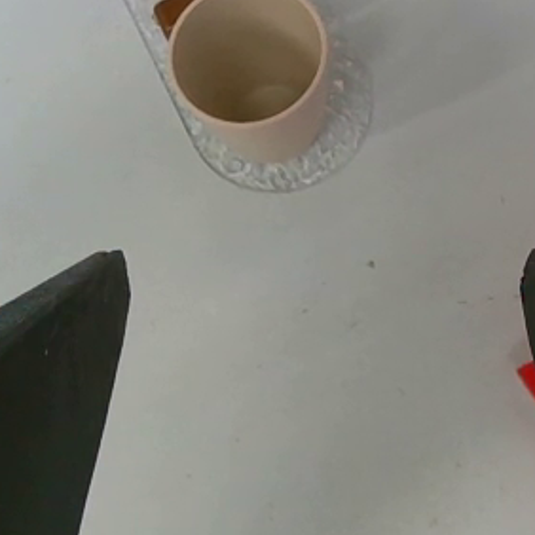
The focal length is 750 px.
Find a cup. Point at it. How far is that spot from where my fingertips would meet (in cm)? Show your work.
Where the fingertips would meet: at (323, 267), depth ~ 14.9 cm
Cup: at (251, 40), depth ~ 41.3 cm
Forward = object depth - fingertip depth = 41.3 - 14.9 = 26.4 cm
Right of the fingertips ~ -4.2 cm
Down from the fingertips ~ -9.6 cm
Straight-line distance = sqrt(forward**2 + right**2 + down**2) = sqrt(26.4**2 + (-4.2)**2 + (-9.6)**2) = 28.4 cm
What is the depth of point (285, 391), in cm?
42.5
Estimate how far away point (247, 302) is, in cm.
43.9
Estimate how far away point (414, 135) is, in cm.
45.8
